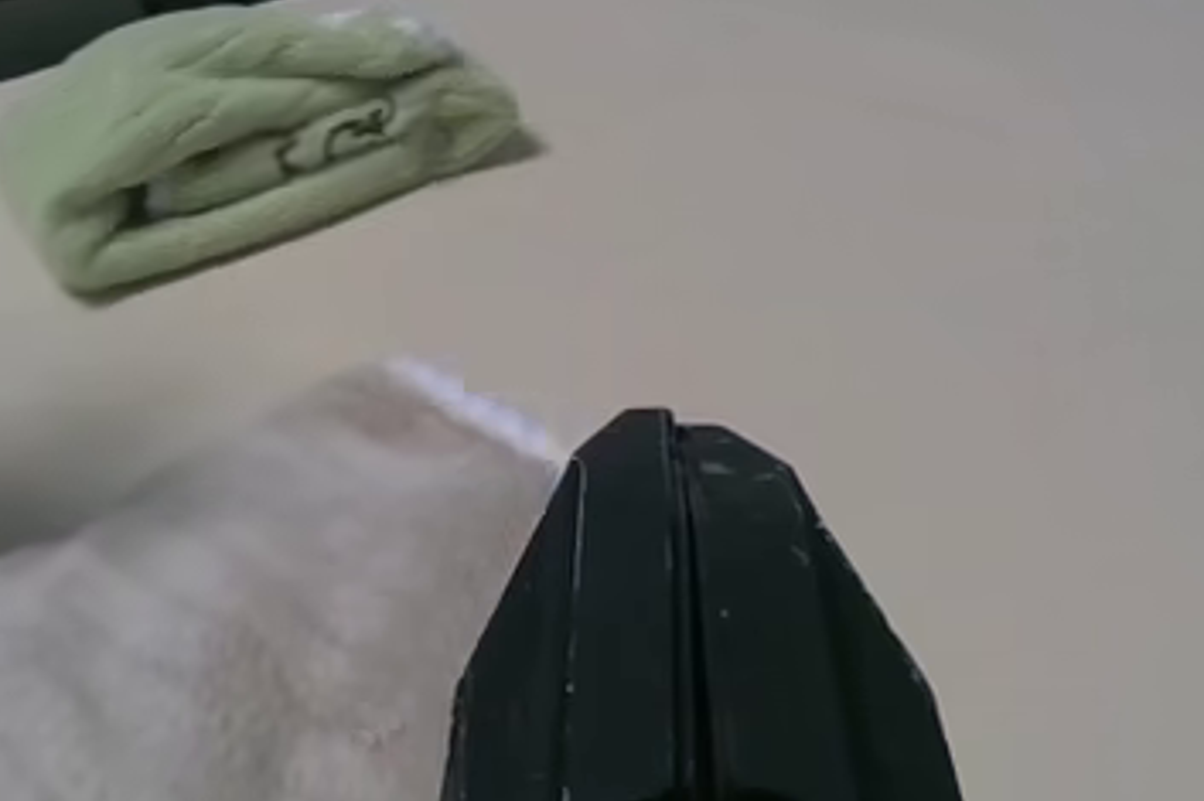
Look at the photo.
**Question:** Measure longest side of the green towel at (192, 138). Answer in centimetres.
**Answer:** 16.4 cm

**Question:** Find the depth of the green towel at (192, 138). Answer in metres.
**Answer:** 0.454 m

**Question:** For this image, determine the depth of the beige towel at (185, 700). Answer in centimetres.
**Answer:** 26.2 cm

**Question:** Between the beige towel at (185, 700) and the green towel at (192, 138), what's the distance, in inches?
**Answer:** 9.5 in

